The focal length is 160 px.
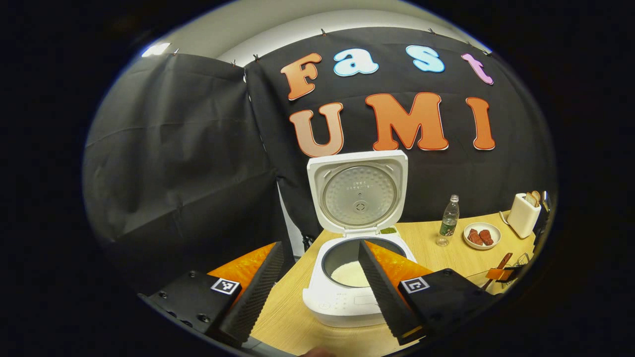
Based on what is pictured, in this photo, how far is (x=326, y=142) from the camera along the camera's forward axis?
2.676 ft

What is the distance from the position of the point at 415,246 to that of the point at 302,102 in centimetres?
96.7

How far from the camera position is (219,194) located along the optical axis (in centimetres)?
64.1

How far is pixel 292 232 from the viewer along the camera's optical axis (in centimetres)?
119.8

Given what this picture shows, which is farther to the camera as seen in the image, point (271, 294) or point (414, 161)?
point (414, 161)

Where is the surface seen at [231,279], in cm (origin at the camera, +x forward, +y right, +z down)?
(7.1, -5.5, 7.3)

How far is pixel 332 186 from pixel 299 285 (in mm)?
378

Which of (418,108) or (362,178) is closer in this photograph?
(362,178)

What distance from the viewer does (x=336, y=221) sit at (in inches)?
16.98

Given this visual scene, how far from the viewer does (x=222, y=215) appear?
63.2cm

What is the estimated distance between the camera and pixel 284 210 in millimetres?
1138

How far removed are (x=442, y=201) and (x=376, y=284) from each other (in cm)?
75.3

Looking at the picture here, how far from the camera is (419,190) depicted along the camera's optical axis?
63.3 cm

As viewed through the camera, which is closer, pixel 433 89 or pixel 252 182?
pixel 433 89

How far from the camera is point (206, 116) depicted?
1.995 feet

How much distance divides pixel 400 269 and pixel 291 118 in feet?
3.135

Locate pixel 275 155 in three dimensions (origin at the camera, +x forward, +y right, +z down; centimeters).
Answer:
(102.4, -28.3, -18.2)
